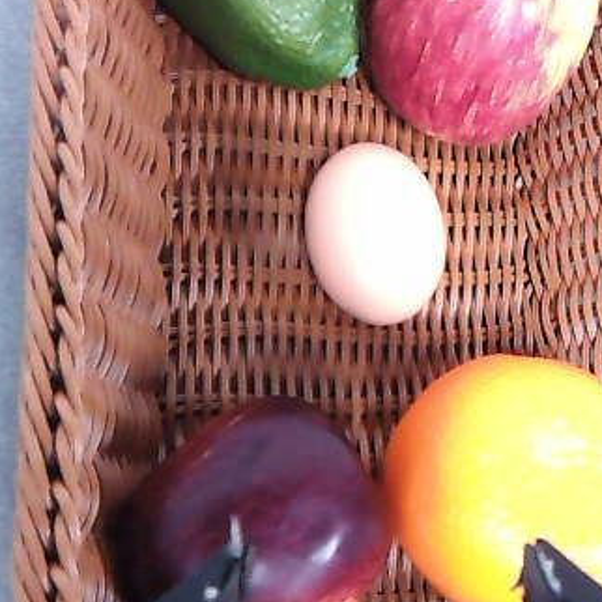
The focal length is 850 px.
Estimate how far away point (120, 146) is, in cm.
24.2
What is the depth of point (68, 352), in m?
0.201
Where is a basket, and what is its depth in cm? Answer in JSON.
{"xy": [178, 307], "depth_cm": 26.8}
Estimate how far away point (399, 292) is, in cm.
25.5
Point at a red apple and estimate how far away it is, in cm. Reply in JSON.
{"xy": [487, 0], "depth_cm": 24.8}
